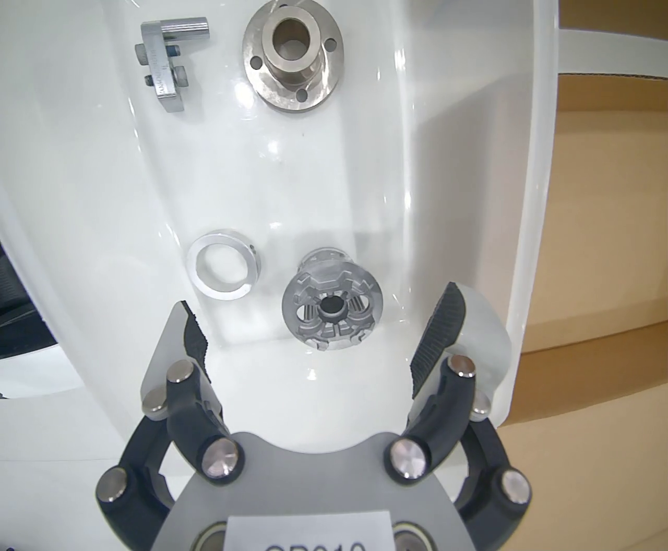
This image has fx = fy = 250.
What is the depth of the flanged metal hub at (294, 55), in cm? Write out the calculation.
Real size ≈ 5.7 cm
Endpoints: (243, 55), (343, 55)
Size in the image = 343 − 243 = 100 px
Distance = focal length × real size / size in the image = 250 × 5.7 / 100 = 14.2 cm
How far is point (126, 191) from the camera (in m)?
0.168
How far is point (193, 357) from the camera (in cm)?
9.2
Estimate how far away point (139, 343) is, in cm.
20.9
